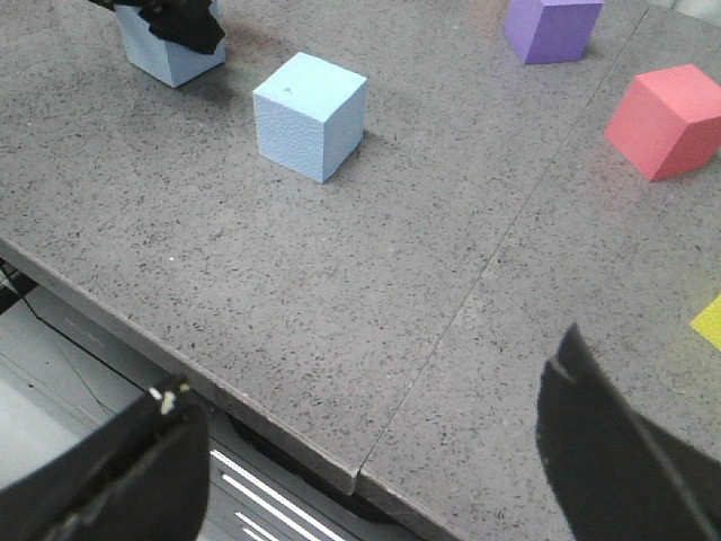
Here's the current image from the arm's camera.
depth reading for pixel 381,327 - 350 mm
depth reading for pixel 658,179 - 454 mm
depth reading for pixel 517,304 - 369 mm
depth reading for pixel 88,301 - 352 mm
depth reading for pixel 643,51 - 573 mm
